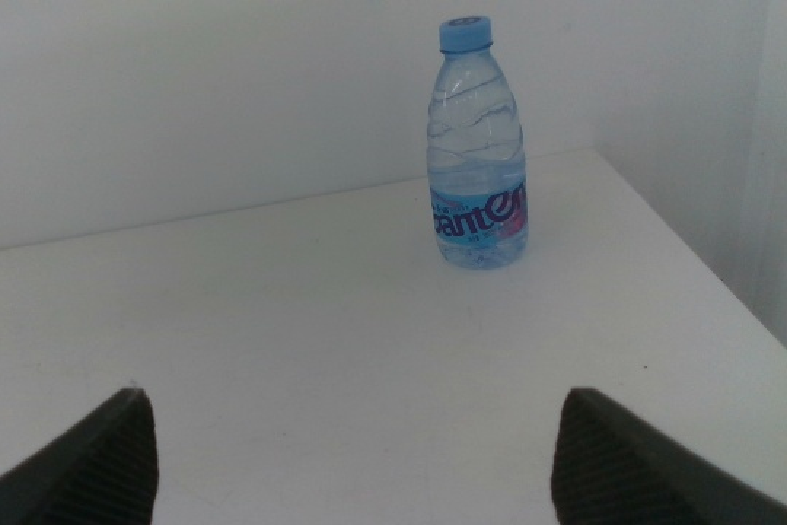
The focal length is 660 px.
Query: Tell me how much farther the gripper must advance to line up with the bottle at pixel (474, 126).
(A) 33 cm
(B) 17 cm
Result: (A)
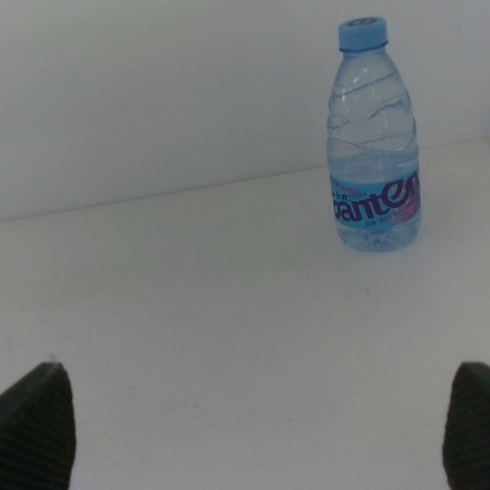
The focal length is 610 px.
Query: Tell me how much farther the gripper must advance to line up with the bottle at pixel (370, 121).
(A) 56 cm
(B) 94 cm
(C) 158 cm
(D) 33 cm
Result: (D)
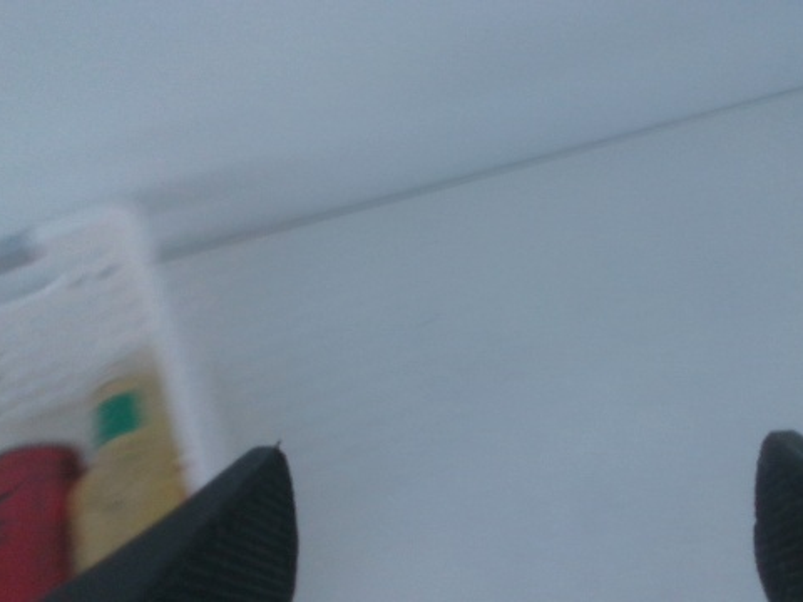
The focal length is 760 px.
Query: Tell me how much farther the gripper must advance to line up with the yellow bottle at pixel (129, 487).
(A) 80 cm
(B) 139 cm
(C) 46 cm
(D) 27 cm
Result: (D)
